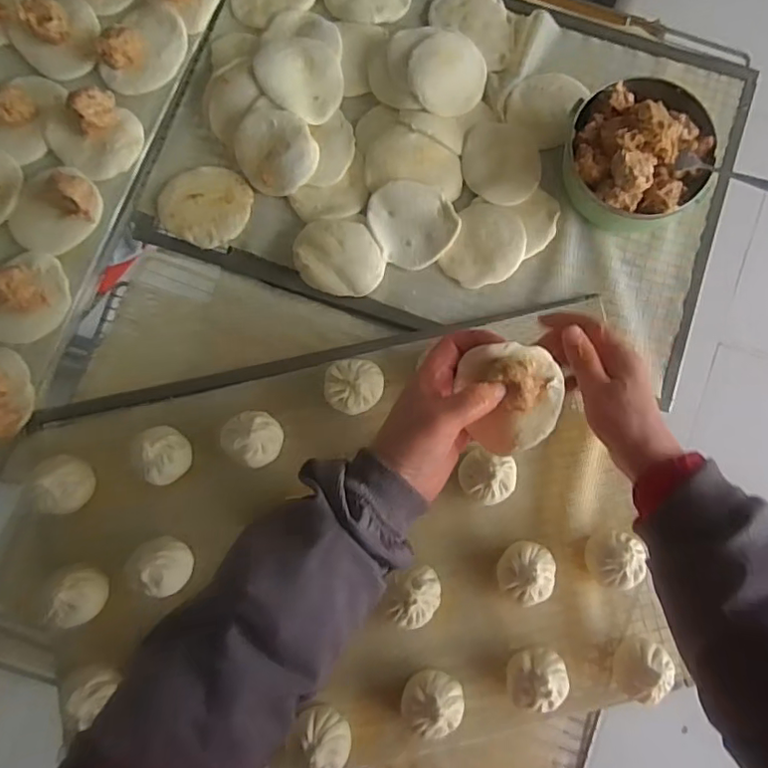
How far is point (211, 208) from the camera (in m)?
0.601
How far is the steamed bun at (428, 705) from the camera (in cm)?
52.6
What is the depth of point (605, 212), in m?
0.535
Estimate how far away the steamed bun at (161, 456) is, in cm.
54.2
